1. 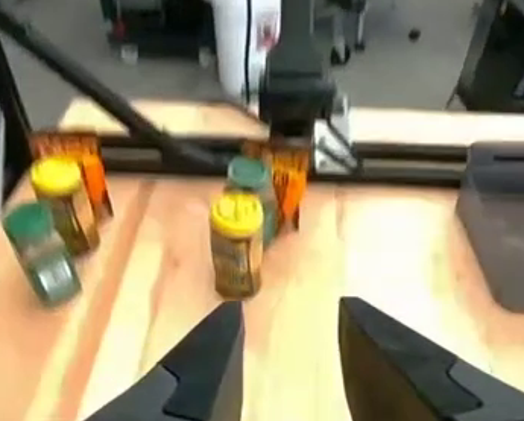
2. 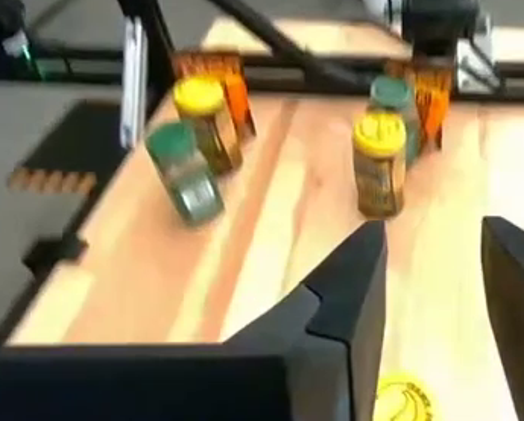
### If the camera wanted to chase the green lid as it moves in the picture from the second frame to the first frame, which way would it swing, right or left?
left

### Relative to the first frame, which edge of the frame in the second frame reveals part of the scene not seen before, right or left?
left

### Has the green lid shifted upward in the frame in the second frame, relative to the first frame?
yes

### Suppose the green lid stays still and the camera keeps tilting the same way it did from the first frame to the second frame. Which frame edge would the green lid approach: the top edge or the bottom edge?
the top edge

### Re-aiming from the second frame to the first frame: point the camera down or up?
up

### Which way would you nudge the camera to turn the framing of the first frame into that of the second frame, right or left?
left

